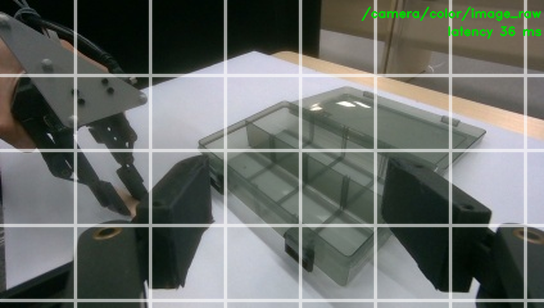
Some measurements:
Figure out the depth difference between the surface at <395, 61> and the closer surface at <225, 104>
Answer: 123.2 cm
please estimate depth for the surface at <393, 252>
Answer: 22.3 cm
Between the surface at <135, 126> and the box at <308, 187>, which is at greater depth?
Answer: The surface at <135, 126>
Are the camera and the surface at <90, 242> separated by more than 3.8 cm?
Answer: Yes
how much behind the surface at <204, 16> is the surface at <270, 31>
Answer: 25.7 cm
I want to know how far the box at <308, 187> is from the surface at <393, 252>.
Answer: 9.8 cm
